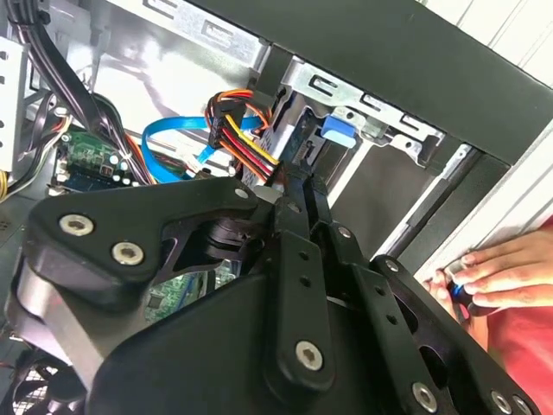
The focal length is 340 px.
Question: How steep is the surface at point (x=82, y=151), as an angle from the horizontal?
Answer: About 3 deg

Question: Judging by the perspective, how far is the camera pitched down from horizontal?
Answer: About 57 deg

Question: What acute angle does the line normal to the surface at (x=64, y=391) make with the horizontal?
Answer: About 11 deg

